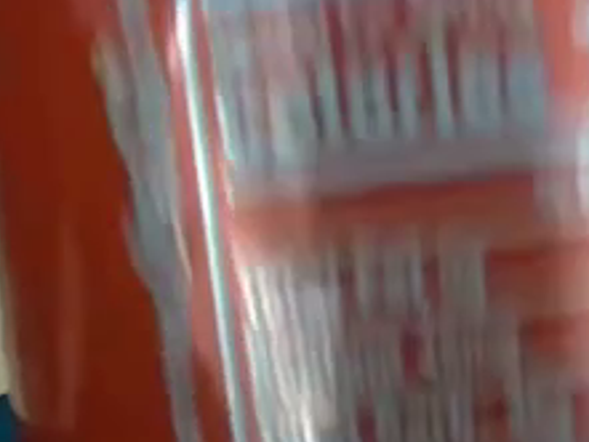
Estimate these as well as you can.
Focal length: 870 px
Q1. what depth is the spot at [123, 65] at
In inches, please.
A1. 2.1

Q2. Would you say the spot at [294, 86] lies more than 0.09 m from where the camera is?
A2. no

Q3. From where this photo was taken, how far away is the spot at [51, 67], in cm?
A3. 5.6

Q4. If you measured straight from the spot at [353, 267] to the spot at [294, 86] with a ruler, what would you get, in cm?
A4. 1.1

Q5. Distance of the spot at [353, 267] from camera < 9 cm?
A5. yes

